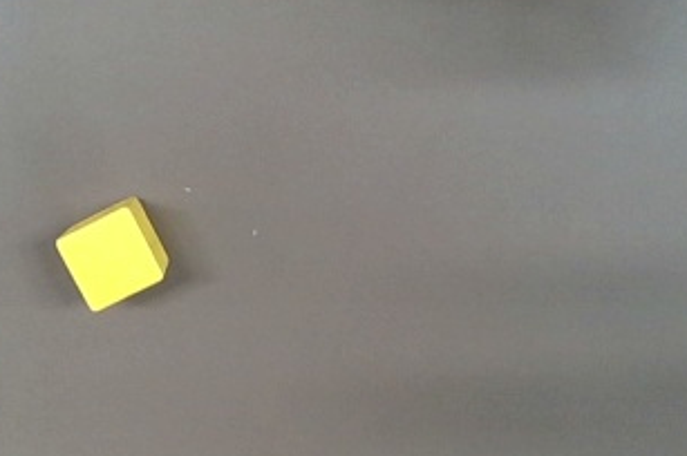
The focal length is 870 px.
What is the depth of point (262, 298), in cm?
56.8
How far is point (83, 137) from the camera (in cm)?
54.7
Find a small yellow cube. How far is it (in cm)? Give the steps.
Location: (115, 255)
Endpoints: (71, 276), (155, 234)
Size in the image = sqrt((155 - 71)^2 + (276 - 234)^2) = 94 px
Actual size: about 5.5 cm
Depth = focal length * actual size / size in the image = 870 * 5.5 / 94 = 50.9 cm
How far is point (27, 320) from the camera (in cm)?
57.2
